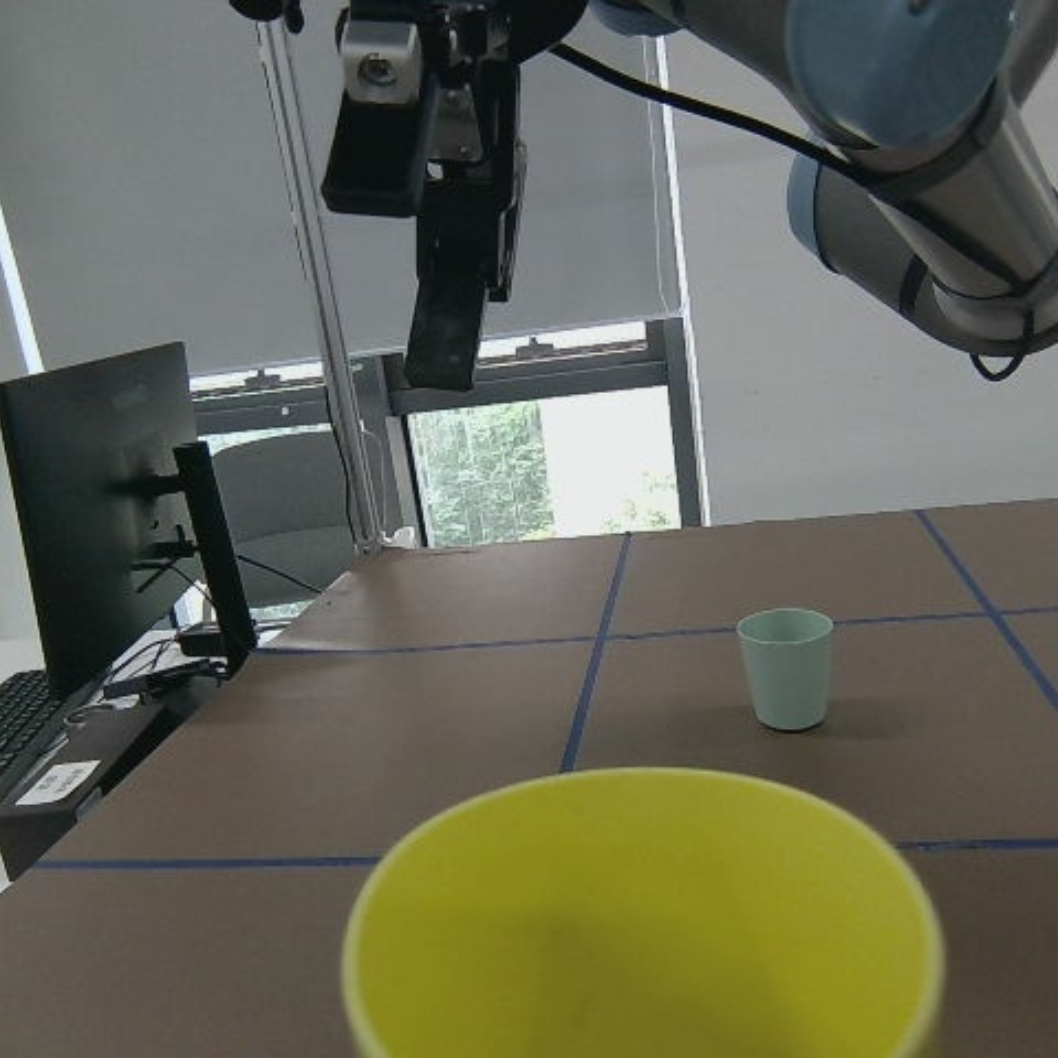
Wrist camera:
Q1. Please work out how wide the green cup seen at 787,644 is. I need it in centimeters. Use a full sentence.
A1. A gripper closing on the green cup seen at 787,644 needs an opening of about 6.7 cm.

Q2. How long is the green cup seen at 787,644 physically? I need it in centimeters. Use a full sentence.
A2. Measured along its longest side, the green cup seen at 787,644 is about 10.4 cm.

